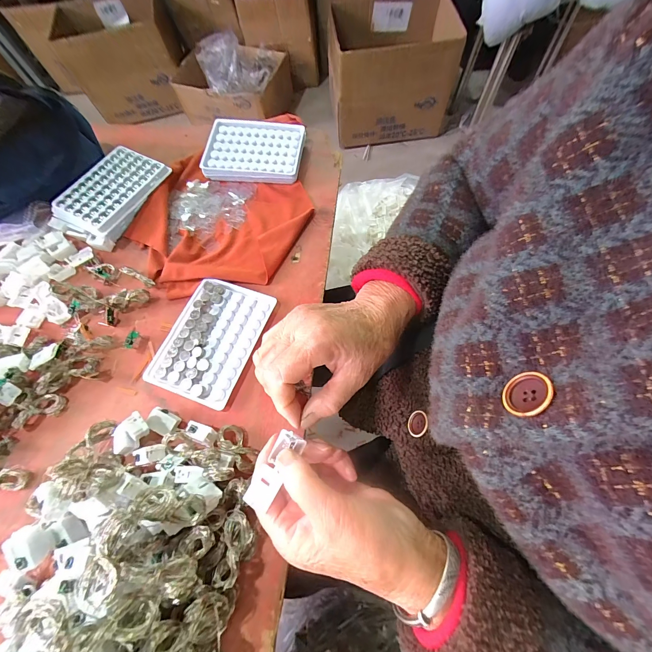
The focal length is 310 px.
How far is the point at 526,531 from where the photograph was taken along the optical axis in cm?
16.3

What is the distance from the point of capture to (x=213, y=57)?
115.8 cm

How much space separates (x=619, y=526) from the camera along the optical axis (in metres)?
0.122

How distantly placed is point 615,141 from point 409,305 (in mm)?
153

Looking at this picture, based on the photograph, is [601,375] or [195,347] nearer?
[601,375]

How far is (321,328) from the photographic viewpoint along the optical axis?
0.706 ft

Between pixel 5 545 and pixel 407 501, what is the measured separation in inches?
12.57

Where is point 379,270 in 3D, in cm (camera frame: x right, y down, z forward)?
(4.8, -5.1, 27.9)

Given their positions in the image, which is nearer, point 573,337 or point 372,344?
point 573,337

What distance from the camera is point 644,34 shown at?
126 millimetres

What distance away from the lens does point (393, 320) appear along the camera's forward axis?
0.252m

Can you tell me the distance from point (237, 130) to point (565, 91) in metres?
0.396

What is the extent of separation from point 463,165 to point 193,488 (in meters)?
0.382

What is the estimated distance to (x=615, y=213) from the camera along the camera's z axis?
14.4cm

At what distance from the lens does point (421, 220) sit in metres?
0.294

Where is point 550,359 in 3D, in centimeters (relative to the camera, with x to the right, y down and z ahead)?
(10.9, 1.6, 14.9)

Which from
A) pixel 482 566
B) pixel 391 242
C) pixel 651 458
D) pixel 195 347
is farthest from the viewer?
pixel 195 347

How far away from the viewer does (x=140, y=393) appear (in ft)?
1.027

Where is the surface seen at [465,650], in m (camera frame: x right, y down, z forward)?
(0.074, 0.173, 0.164)

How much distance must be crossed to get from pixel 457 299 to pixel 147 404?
11.96 inches

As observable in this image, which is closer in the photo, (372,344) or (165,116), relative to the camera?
(372,344)

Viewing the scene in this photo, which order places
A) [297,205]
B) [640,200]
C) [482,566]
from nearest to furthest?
[640,200]
[482,566]
[297,205]

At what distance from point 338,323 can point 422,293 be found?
0.279 ft
